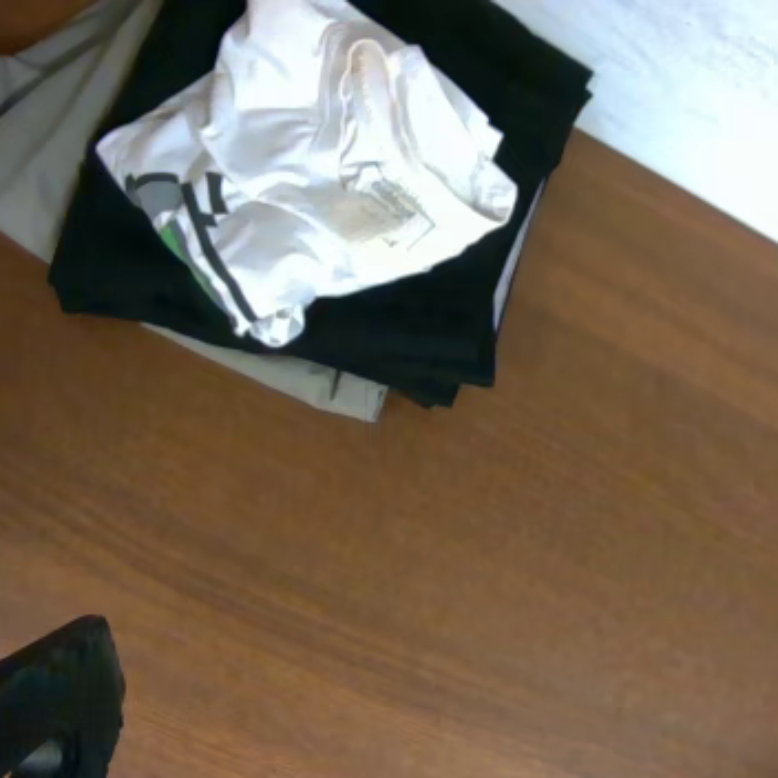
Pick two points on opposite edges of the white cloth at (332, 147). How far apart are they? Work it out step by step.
Physical size ≈ 17.6 cm
Edges: (189, 261), (431, 69)
Size in the image = sqrt((431 - 189)^2 + (261 - 69)^2) = 309 px
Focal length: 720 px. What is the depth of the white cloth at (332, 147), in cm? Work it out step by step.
Depth = focal length * physical size / size in the image = 720 * 17.6 / 309 = 41.0 cm
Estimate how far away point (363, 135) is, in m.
0.414
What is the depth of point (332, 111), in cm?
41.7
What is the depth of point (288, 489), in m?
0.432
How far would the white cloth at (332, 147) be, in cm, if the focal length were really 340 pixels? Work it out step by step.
Depth = focal length * physical size / size in the image = 340 * 17.6 / 309 = 19.4 cm
